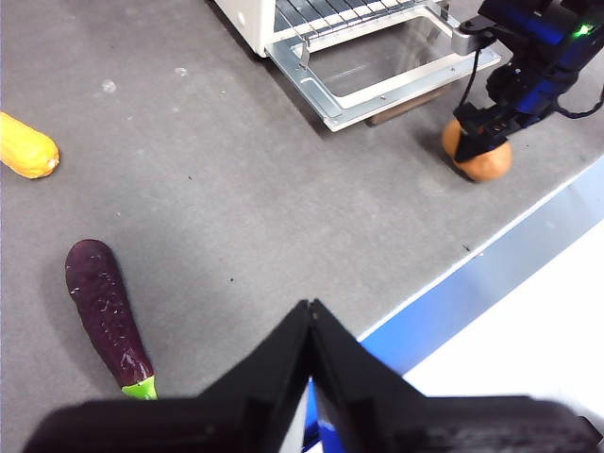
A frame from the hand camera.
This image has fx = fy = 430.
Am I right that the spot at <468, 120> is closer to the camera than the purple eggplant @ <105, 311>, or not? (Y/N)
N

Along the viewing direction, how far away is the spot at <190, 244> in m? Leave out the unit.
0.453

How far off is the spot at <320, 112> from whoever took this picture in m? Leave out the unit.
0.503

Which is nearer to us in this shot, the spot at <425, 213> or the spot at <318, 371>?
spot at <318, 371>

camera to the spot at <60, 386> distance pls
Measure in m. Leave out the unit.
0.374

